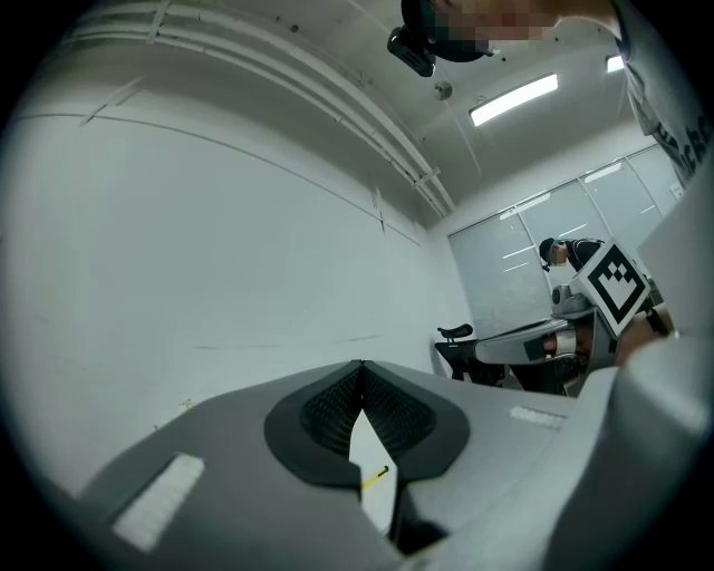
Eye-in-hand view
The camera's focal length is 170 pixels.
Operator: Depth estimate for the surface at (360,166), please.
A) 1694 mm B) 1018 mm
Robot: A
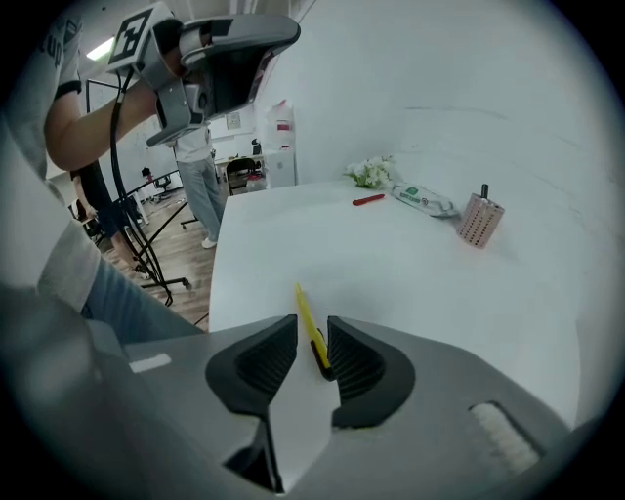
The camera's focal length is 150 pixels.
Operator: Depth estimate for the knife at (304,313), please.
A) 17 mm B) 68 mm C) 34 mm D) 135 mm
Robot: D
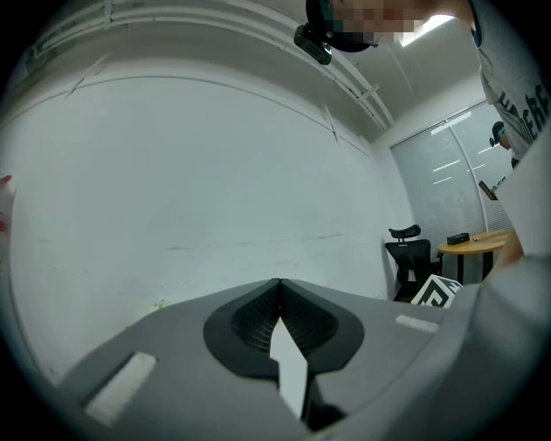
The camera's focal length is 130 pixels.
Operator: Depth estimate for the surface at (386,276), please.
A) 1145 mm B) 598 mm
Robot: A
